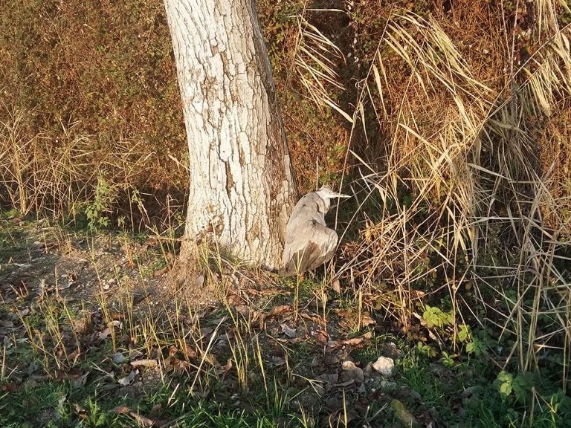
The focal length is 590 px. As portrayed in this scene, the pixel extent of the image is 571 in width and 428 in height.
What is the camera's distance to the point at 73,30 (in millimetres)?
6083

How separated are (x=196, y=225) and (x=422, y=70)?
7.70 feet

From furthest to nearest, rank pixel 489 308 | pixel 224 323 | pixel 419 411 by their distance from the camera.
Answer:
pixel 489 308, pixel 224 323, pixel 419 411

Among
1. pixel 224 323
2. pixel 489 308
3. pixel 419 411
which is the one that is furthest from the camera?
pixel 489 308

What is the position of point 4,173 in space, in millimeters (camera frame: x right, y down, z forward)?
(-2963, -427, 6250)

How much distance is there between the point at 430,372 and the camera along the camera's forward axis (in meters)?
3.22

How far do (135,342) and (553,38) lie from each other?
3.71 m

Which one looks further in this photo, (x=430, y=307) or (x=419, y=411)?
(x=430, y=307)

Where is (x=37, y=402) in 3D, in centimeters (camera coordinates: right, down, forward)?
(-117, 89, 279)

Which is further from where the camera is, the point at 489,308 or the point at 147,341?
the point at 489,308

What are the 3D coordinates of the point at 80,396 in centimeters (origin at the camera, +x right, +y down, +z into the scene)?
(-99, 88, 285)

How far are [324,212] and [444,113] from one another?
1.63 meters

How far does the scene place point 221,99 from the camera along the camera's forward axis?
3700mm

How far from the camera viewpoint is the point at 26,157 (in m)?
6.03

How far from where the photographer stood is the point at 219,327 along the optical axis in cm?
344

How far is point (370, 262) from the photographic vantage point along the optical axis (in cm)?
401

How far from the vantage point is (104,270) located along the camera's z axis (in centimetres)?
418

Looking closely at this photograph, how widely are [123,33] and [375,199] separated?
300cm

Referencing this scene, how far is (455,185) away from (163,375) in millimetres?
2526

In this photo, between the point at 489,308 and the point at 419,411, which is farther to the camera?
the point at 489,308

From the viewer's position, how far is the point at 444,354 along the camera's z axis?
11.0 ft

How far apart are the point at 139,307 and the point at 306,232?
114 centimetres

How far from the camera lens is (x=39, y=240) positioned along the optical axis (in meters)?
4.76
